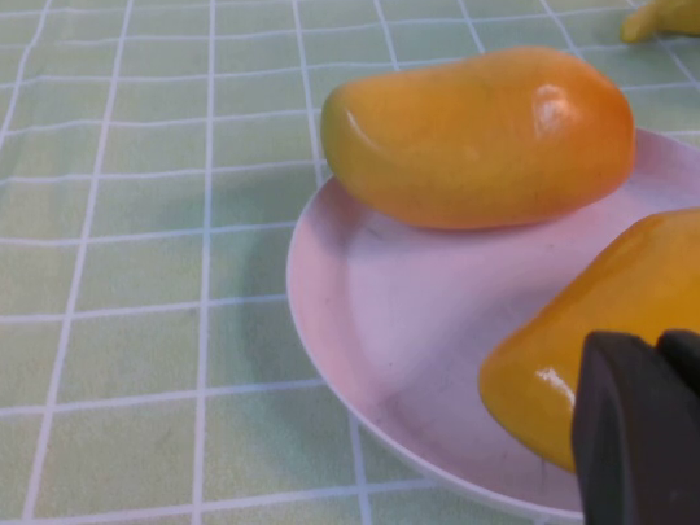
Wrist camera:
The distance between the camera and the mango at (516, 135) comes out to 265 millimetres.
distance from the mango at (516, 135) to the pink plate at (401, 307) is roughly 72 millimetres
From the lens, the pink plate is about 279 millimetres away.
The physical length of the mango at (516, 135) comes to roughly 108 millimetres.
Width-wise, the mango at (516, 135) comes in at 62 millimetres.
